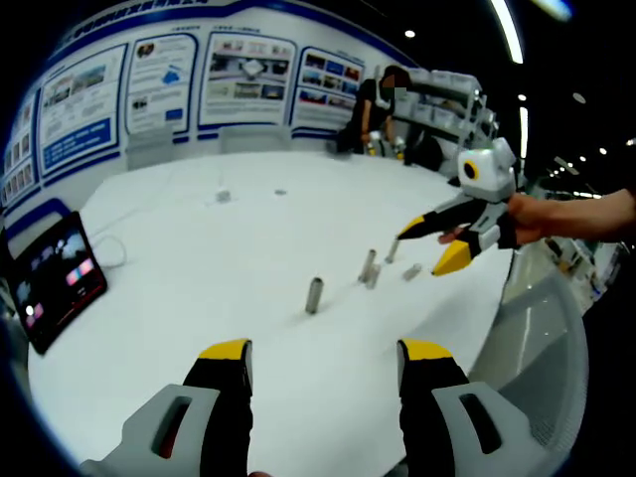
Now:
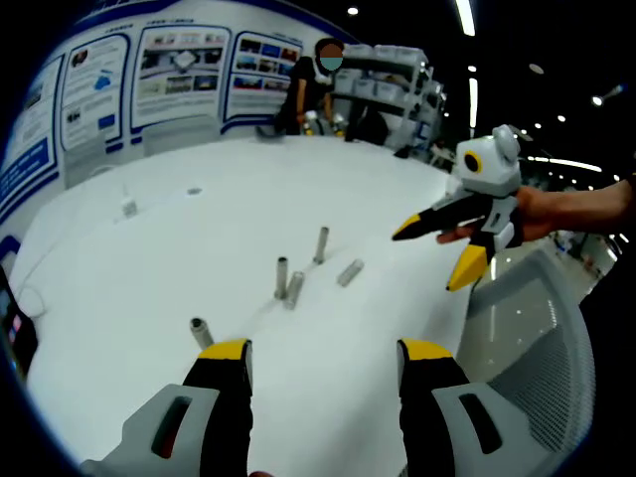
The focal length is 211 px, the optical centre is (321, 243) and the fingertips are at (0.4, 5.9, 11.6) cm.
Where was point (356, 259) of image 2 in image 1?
[416, 264]
